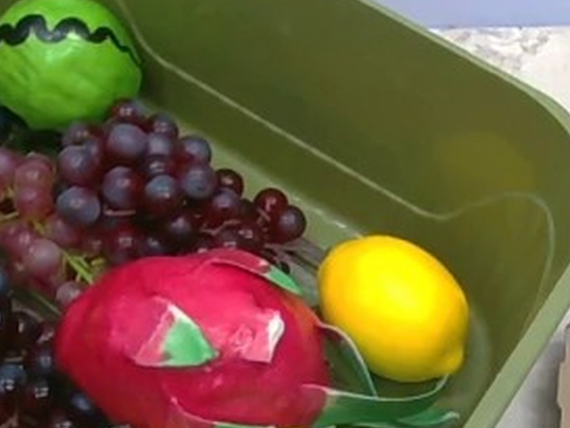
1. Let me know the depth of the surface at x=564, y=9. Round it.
65 centimeters.
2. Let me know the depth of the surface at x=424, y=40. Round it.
38 centimeters.
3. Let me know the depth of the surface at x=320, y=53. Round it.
43 centimeters.
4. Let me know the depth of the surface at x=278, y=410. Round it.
35 centimeters.
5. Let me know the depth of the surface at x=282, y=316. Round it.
35 centimeters.
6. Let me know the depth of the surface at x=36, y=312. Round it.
43 centimeters.
